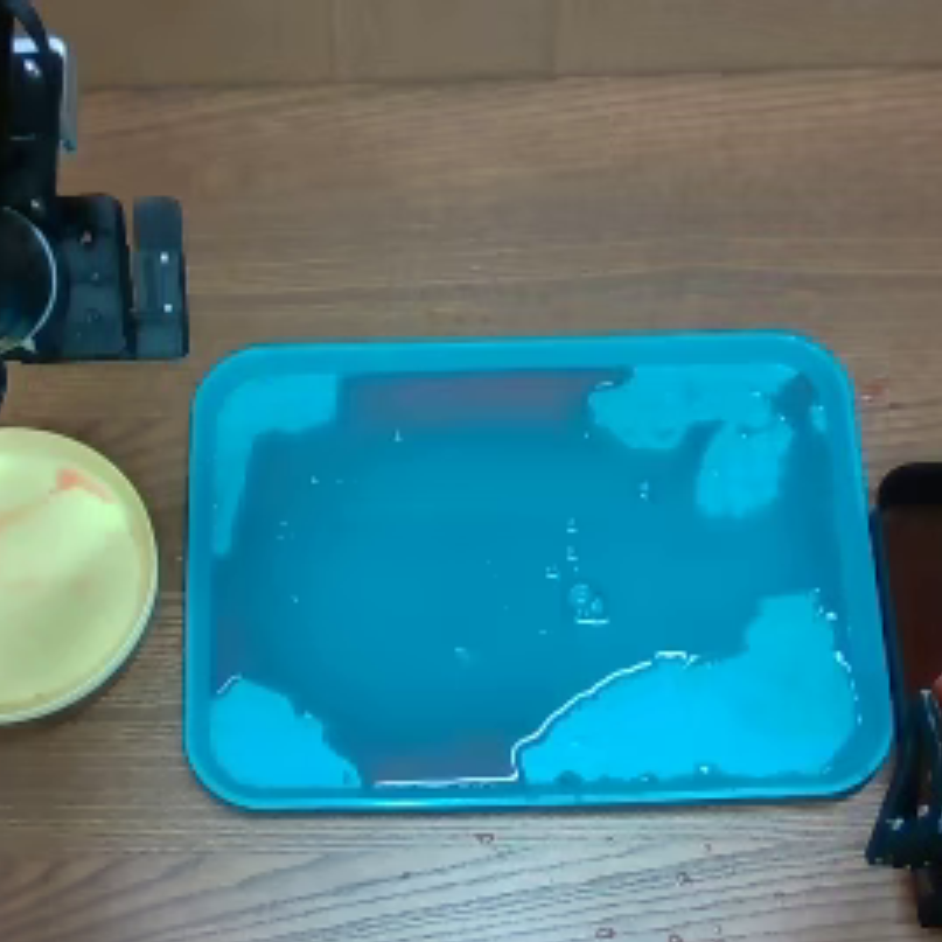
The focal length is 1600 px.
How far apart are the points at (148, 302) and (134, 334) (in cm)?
1.6
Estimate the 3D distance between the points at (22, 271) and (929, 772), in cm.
43.5
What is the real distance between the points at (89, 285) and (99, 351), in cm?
2.8
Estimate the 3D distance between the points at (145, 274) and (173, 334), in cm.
2.8
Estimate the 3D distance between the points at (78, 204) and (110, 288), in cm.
3.6
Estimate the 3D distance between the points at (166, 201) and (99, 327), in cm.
6.5
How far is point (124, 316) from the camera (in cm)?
66.6
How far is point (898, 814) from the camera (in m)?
0.732
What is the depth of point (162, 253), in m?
0.681
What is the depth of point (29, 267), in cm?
61.6
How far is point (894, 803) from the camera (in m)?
0.732
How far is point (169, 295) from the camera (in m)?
0.683
